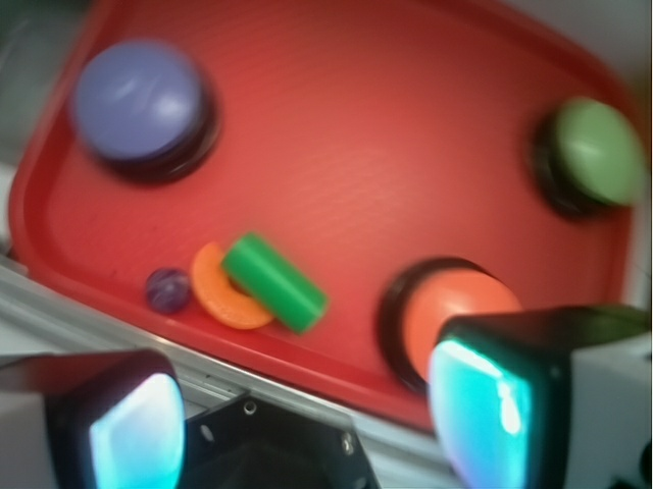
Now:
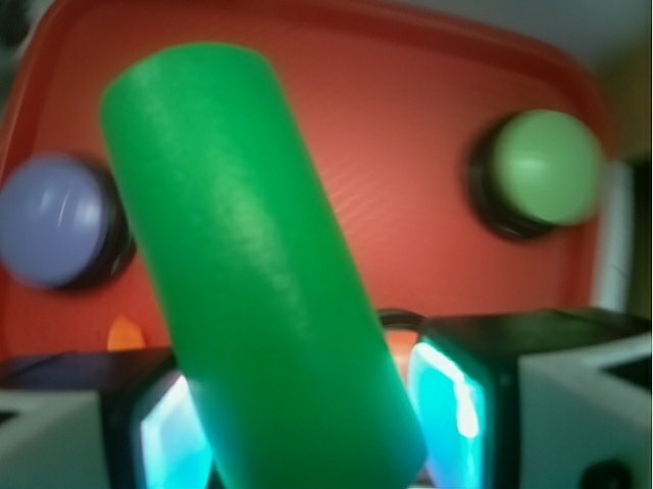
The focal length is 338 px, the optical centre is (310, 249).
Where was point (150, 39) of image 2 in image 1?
out of view
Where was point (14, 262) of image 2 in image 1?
[80, 135]
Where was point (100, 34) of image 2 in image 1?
out of view
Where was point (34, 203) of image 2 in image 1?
[113, 80]
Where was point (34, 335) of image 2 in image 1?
[75, 224]
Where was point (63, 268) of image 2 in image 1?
[133, 149]
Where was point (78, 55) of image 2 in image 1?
out of view
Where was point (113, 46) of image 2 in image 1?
out of view
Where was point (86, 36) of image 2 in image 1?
out of view
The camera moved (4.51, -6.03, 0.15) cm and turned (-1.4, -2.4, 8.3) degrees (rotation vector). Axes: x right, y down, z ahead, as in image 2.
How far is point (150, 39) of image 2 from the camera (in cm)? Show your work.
Same point in image 1: out of view, so can't triangulate
Estimated depth ≈ 24.0 cm
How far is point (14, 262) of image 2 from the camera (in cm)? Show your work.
Same point in image 1: (80, 135)
Lens distortion: too large to triangulate
Estimated depth ≈ 19.2 cm
